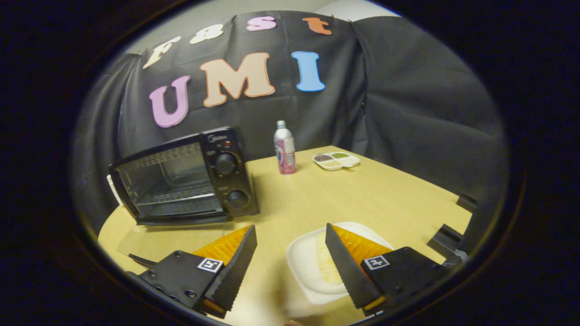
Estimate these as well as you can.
The estimated depth of the spot at pixel (x=205, y=161) from the camera is 0.211 m.
Of the two, the spot at pixel (x=310, y=221) and the spot at pixel (x=248, y=251), the farther is the spot at pixel (x=310, y=221).
The distance from the camera to the spot at pixel (x=335, y=275) is 0.137 m.
By my estimate, the spot at pixel (x=286, y=80) is 0.610 m from the camera.
